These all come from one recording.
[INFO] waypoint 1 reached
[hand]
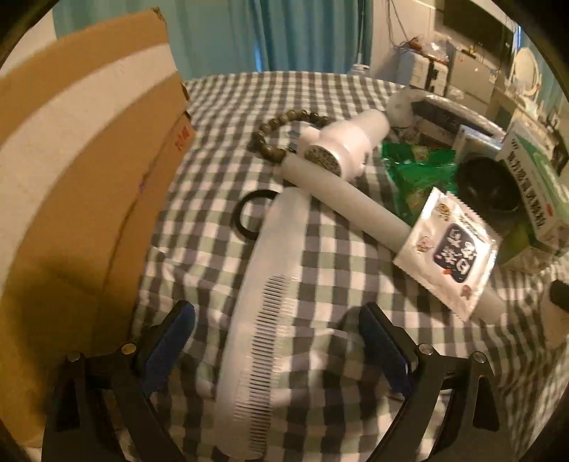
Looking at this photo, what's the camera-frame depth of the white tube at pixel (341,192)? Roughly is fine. That's 0.13 m.
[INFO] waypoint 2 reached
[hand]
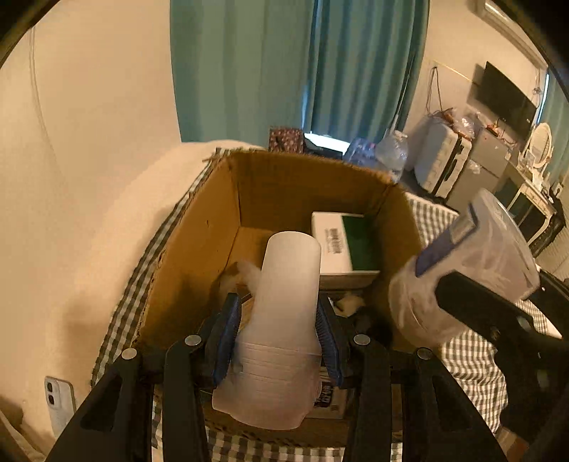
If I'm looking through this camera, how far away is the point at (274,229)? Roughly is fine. It's 0.34 m away.
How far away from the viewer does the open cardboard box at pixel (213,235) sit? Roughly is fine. Maybe 0.25 m.
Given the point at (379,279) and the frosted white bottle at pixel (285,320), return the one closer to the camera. The frosted white bottle at pixel (285,320), by the look of it.
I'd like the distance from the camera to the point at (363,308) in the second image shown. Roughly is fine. It's roughly 0.23 m from the lens.
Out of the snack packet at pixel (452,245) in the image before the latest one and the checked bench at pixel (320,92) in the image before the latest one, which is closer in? I'd say the snack packet.
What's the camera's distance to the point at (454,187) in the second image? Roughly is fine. 1.27 m or so.
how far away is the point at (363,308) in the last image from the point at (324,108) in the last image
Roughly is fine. It's about 1.93 m.
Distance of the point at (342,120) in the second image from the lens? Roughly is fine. Somewhere near 1.69 m.
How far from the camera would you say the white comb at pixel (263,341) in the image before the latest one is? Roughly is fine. Roughly 0.10 m.
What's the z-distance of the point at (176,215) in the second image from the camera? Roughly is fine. About 0.36 m from the camera.
